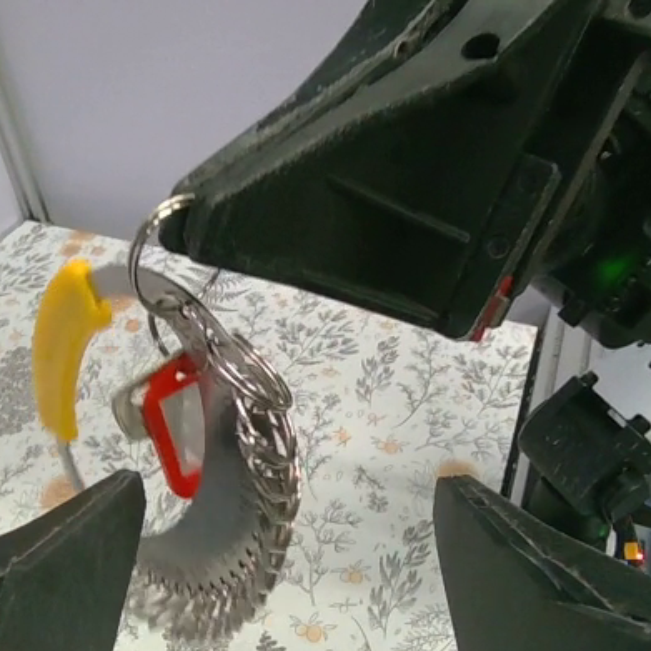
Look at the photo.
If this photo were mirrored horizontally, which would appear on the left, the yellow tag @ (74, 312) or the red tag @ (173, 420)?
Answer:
the red tag
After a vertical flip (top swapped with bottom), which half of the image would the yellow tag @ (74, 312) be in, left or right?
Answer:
left
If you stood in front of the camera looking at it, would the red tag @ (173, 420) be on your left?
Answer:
no
